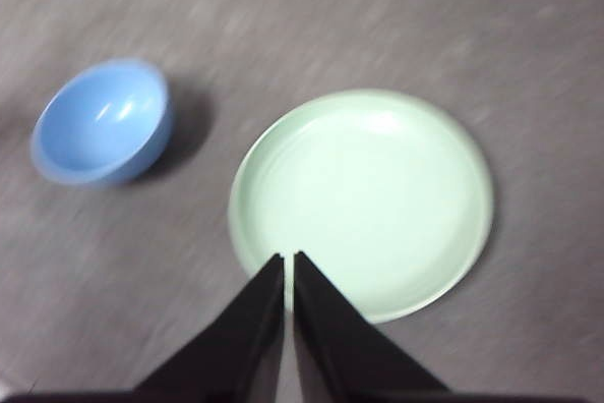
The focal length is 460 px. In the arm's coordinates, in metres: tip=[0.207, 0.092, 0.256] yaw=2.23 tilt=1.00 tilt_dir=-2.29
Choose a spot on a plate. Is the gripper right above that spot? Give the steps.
Plate: at (367, 181)
Where the gripper would land: (386, 393)
Error right in the picture ≈ 0.005 m, after correcting for the viewing angle (in raw pixels, the point is left of the landing spot)
Error up in the picture ≈ 0.157 m
Picture right, in the arm's axes = (cos(yaw), sin(yaw)) = (cos(2.23), sin(2.23)) = (-0.612, 0.790)
Picture up, in the arm's axes = (-sin(yaw), cos(yaw)) = (-0.790, -0.612)
Move = error right · picture right + error up · picture up = 0.005 · (-0.612, 0.790) + 0.157 · (-0.790, -0.612) = (-0.127, -0.092) m
Target = tip + move = (0.207, 0.092) + (-0.127, -0.092) = (0.080, 0.000) m
Distance to move = √((-0.127)² + (-0.092)²) = 0.157 m
Lined up (within 0.02 m)? 0.157 ≥ 0.02, so no
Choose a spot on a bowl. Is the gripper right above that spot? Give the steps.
Bowl: at (103, 128)
Where the gripper would land: (386, 393)
Error right in the picture ≈ -0.258 m
Error up in the picture ≈ 0.250 m
Picture right, in the arm's axes = (cos(yaw), sin(yaw)) = (cos(2.23), sin(2.23)) = (-0.612, 0.790)
Picture up, in the arm's axes = (-sin(yaw), cos(yaw)) = (-0.790, -0.612)
Move = error right · picture right + error up · picture up = -0.258 · (-0.612, 0.790) + 0.250 · (-0.790, -0.612) = (-0.040, -0.357) m
Target = tip + move = (0.207, 0.092) + (-0.040, -0.357) = (0.167, -0.265) m
Distance to move = √((-0.040)² + (-0.357)²) = 0.359 m
Lined up (within 0.02 m)? 0.359 ≥ 0.02, so no
